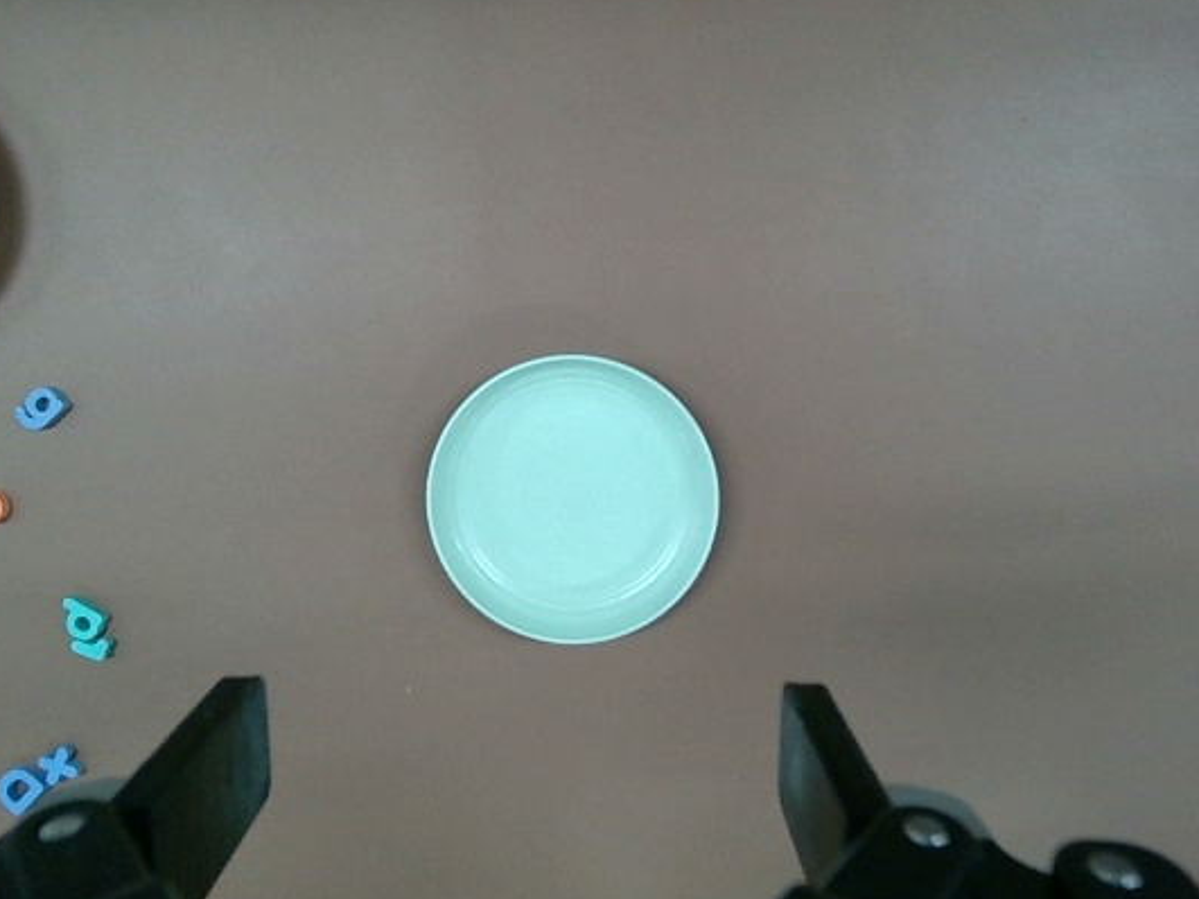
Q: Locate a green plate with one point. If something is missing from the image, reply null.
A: [574, 500]
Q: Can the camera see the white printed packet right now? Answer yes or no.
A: no
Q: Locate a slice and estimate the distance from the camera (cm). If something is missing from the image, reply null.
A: null
